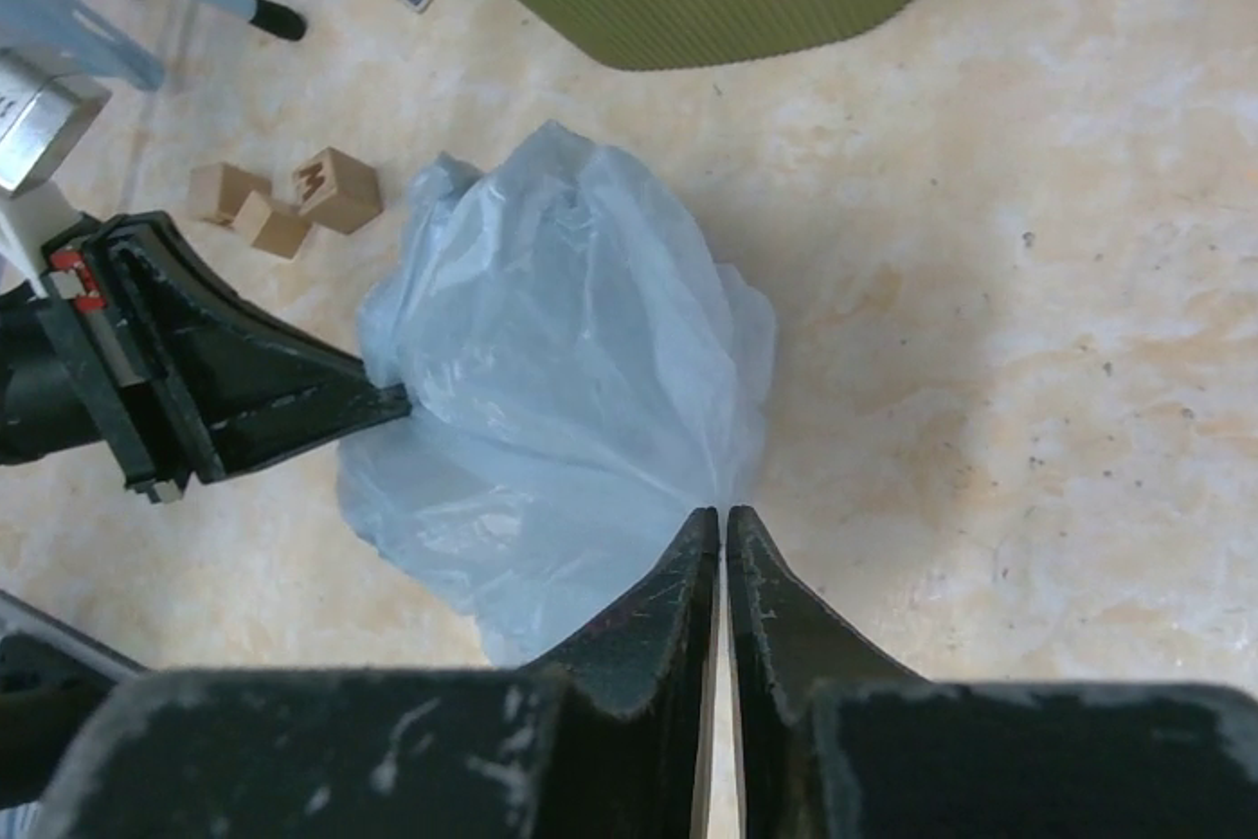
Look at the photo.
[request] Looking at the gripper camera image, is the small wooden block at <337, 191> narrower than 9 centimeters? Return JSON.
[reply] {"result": true}
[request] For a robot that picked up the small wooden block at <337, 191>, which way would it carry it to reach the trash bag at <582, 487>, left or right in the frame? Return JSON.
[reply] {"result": "right"}
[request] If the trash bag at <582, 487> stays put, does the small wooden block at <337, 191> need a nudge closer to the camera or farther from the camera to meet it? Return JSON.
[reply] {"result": "closer"}
